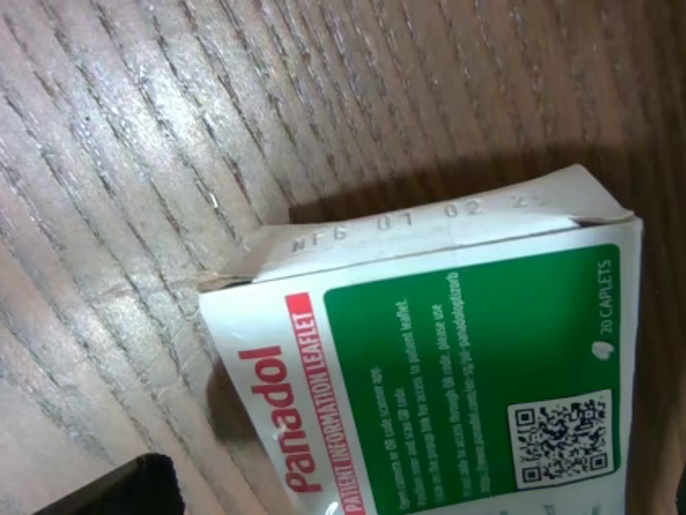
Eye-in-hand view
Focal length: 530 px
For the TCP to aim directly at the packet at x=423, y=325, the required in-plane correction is 0.2 cm to the right and 4.1 cm up.
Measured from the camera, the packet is 6.3 cm away.
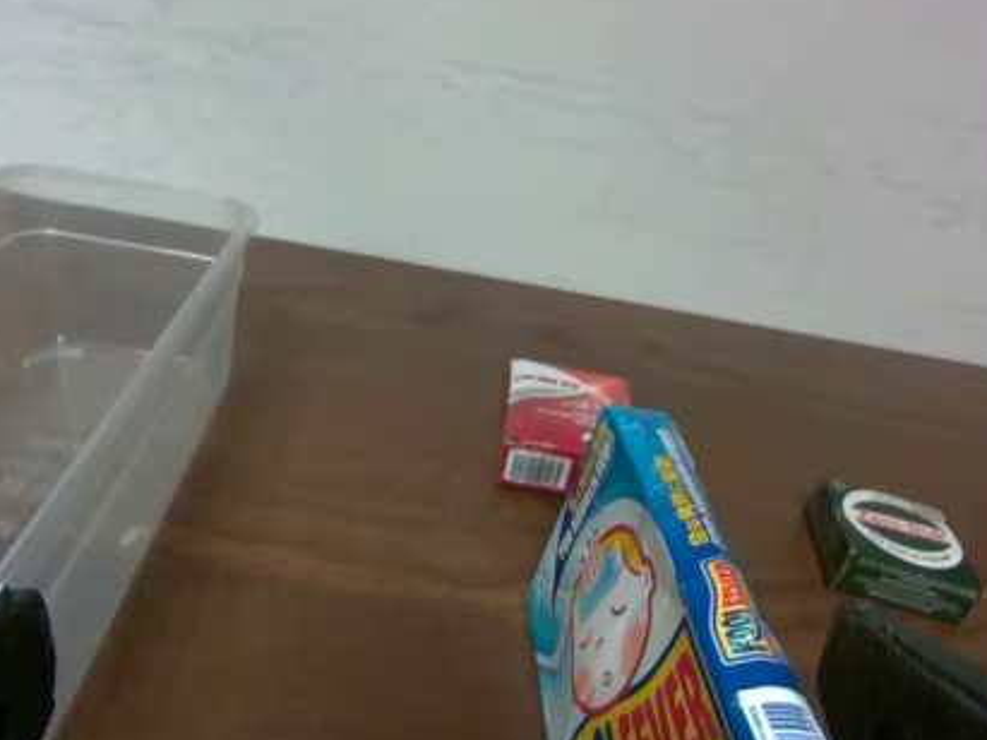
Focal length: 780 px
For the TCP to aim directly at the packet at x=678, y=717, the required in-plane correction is 6.2 cm to the right and 9.2 cm down.
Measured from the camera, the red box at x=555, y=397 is 41.5 cm away.
